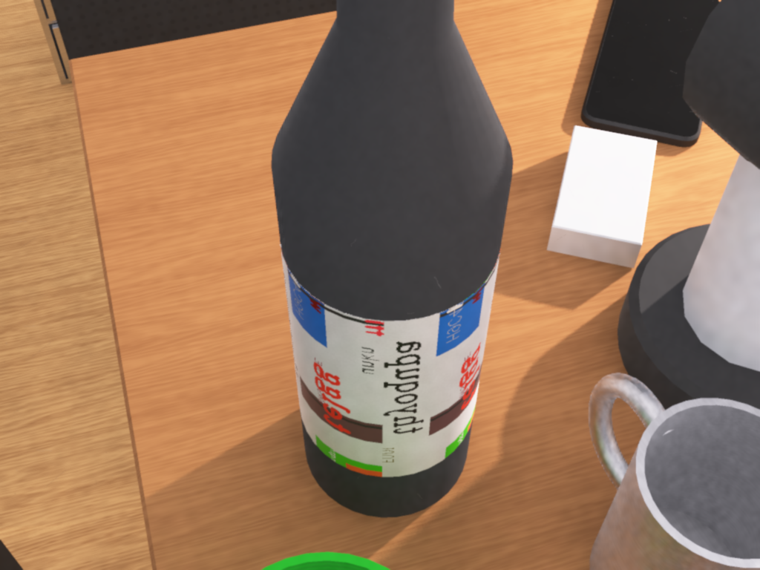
**Question:** ok so the box and the mug located at 681,481, which one is further away from the camera in this shot
**Answer:** The box

**Question:** Looking at the box, how wide is it?
**Answer:** 0.046 meters

